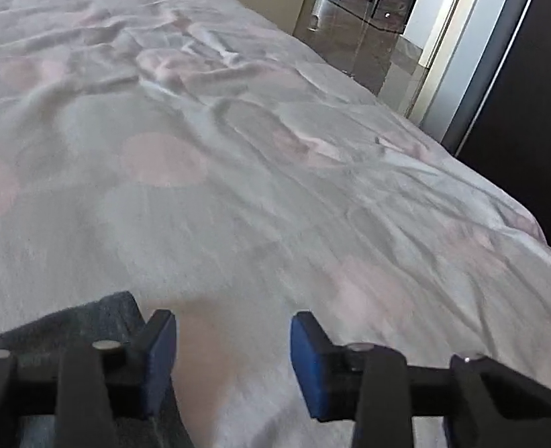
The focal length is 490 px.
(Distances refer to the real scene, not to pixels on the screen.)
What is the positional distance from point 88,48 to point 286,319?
0.386 meters

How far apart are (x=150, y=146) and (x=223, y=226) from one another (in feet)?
0.331

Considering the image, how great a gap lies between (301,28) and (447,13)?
97.7 centimetres

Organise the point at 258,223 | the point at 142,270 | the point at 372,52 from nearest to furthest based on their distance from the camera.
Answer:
1. the point at 142,270
2. the point at 258,223
3. the point at 372,52

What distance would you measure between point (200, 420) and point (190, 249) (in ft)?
0.398

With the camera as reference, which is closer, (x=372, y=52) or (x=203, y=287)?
(x=203, y=287)

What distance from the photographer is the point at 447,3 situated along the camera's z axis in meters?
2.485

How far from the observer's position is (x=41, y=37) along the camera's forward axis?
497mm

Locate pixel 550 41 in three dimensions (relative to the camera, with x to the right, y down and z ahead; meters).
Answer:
(0.824, -0.523, 1.256)

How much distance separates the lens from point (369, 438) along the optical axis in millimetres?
66

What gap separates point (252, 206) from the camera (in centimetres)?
37.6

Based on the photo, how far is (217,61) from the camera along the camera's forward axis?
0.575m

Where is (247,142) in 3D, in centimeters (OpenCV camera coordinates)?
(-2.4, -7.3, 44.7)

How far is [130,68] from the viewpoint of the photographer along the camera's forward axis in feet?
1.617

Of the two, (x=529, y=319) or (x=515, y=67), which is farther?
(x=515, y=67)

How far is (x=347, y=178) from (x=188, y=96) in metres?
0.176

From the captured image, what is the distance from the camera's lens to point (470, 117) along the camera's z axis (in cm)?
153.6

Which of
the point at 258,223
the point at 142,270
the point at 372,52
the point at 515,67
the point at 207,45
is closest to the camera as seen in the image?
the point at 142,270

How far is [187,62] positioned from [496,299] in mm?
408

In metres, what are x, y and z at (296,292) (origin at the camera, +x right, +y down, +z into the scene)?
(0.014, 0.044, 0.321)

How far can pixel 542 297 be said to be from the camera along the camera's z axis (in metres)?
0.409

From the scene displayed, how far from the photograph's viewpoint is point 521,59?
1.347 meters

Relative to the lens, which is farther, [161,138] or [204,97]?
[204,97]
